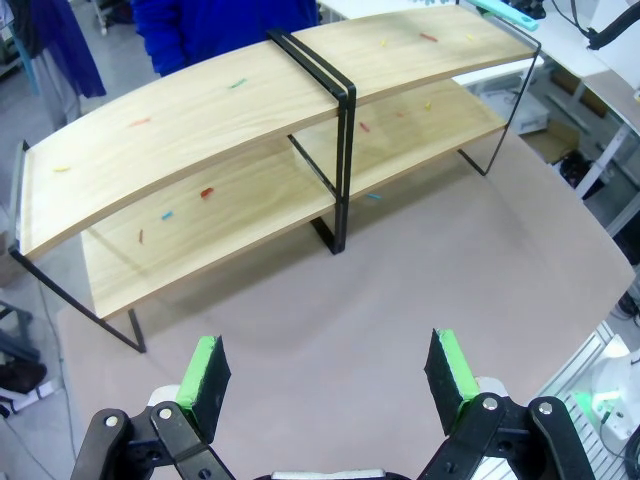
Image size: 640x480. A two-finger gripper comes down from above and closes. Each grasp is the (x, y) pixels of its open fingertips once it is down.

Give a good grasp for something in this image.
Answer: [[279, 64], [341, 66]]

